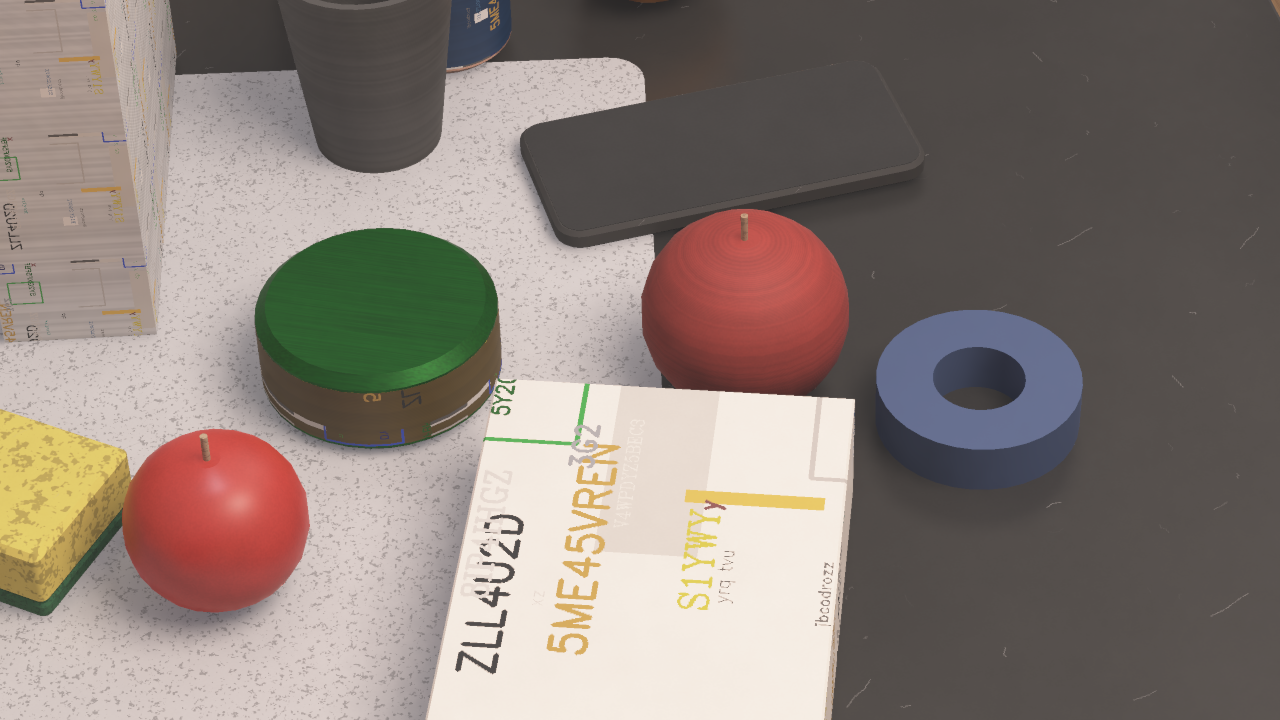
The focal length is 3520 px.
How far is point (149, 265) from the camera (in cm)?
125.4
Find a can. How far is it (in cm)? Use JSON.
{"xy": [378, 338], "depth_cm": 121.0}
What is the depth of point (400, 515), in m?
1.196
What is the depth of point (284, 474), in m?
1.145
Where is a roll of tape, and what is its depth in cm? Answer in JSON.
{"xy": [971, 434], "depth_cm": 119.3}
